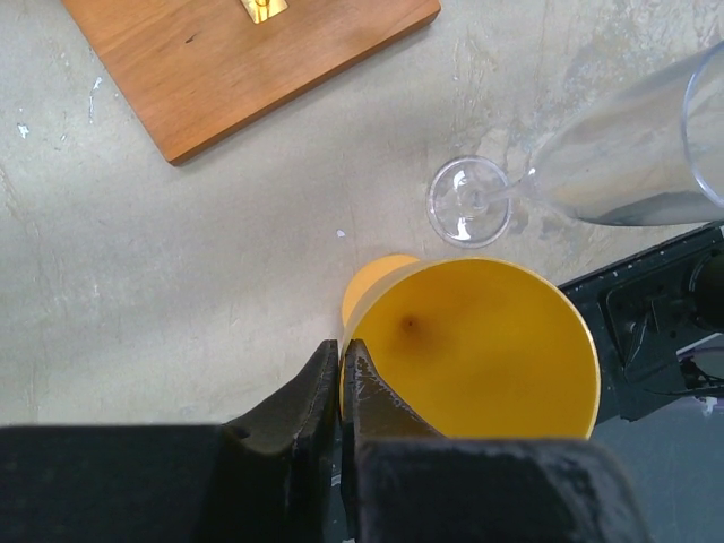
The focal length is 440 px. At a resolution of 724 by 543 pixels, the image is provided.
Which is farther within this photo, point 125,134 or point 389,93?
point 389,93

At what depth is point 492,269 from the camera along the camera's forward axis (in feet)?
0.481

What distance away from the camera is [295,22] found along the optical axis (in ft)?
0.929

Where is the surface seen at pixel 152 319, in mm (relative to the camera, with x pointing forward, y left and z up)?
(295, 145, -30)

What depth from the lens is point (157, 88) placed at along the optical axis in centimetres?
27.0

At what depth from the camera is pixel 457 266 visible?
6.06 inches

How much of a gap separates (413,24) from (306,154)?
115 mm

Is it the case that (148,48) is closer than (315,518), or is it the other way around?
(315,518)

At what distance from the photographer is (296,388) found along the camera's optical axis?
98mm

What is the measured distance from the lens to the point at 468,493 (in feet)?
0.103

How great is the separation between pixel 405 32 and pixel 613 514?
1.082 ft

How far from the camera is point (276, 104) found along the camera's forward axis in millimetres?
291

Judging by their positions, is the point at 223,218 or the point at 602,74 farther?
the point at 602,74

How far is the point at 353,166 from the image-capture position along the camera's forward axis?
0.315 m

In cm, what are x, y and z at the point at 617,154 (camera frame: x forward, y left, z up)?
(15.3, -8.7, 4.2)

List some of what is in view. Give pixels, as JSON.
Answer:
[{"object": "yellow wine glass", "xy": [475, 352]}]

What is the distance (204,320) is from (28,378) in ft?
0.378

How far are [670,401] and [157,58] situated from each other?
1.515 ft
